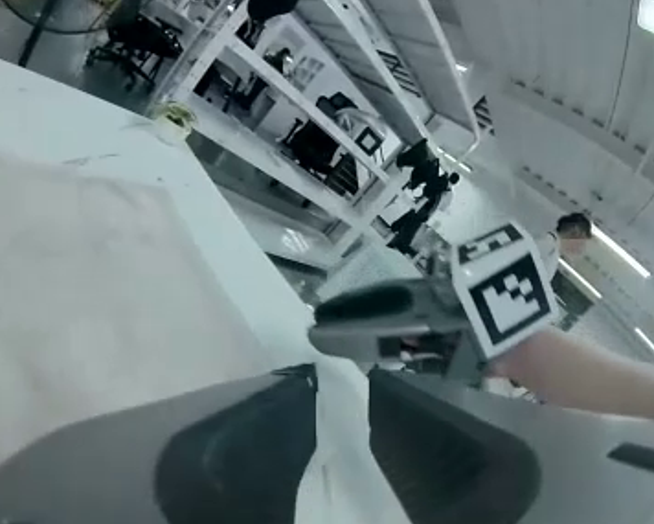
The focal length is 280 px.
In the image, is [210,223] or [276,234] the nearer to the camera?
[210,223]

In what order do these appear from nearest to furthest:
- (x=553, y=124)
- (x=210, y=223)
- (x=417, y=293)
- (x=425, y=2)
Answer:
(x=417, y=293)
(x=210, y=223)
(x=425, y=2)
(x=553, y=124)

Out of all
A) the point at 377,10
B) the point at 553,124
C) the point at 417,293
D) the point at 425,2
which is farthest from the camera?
the point at 553,124

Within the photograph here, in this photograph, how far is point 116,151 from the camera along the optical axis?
0.317 metres

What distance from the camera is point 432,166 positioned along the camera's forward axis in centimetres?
197.8

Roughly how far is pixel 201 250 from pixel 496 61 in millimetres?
3337

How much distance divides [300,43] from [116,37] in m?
4.622

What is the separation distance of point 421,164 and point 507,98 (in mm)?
1931

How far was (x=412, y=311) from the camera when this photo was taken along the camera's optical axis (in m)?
0.213

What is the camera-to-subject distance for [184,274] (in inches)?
10.17

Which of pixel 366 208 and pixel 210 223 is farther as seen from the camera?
pixel 366 208

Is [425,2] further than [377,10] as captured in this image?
No

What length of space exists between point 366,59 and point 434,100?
116.4 cm

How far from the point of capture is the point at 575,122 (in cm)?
199.6

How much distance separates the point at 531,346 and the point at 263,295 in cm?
28.5

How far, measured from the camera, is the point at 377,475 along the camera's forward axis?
0.718 feet

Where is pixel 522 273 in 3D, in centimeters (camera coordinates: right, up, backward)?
(13.1, -0.9, -16.3)

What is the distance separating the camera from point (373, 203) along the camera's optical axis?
268.4 centimetres

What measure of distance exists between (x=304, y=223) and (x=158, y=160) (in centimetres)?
228.4

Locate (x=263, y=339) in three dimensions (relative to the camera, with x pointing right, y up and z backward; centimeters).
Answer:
(-6.3, -7.7, -27.2)

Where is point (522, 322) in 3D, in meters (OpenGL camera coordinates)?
(0.136, -0.045, -0.169)

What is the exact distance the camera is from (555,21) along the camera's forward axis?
1.276m

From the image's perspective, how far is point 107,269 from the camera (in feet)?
0.632
